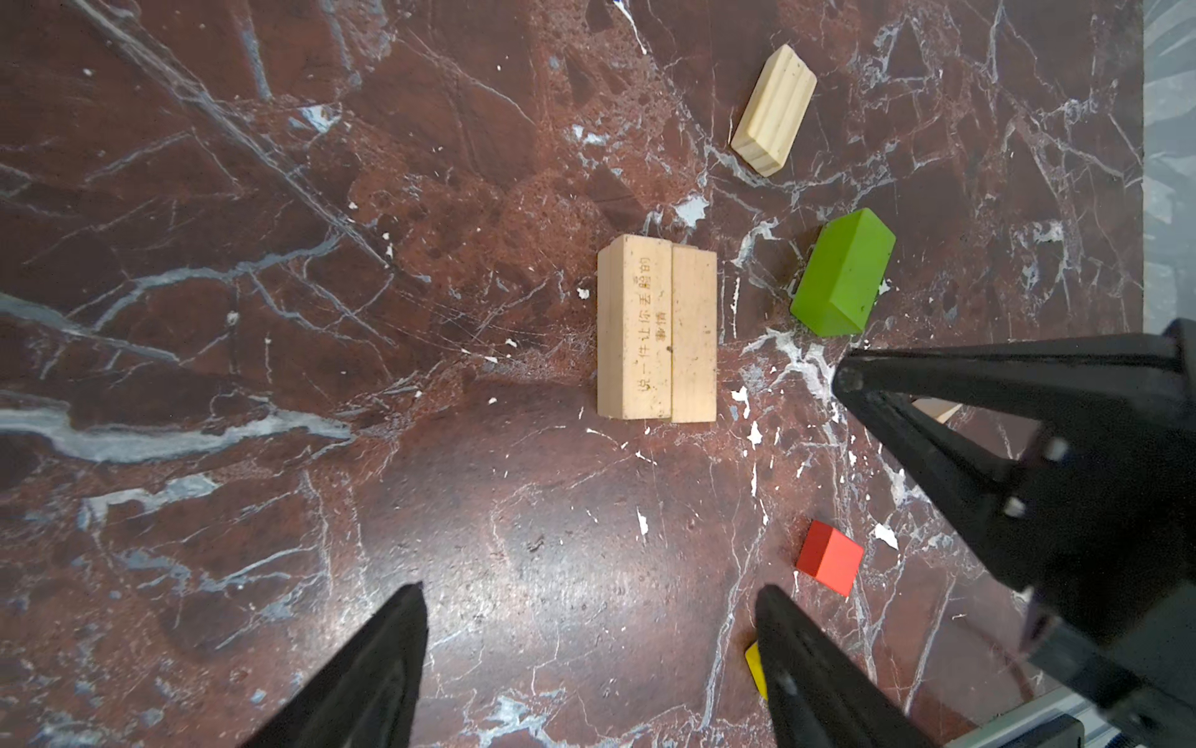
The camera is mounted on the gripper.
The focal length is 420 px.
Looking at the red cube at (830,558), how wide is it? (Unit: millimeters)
Somewhere near 36 millimeters.
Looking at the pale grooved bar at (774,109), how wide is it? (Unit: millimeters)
Somewhere near 33 millimeters.
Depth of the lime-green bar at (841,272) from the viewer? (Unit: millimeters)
Looks like 232 millimeters.
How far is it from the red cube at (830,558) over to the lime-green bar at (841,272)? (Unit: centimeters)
I get 15.5 centimeters.
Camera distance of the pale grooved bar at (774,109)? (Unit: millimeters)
It's 233 millimeters away.
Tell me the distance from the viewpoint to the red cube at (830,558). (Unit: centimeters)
The camera is 24.6 centimeters from the red cube at (830,558).
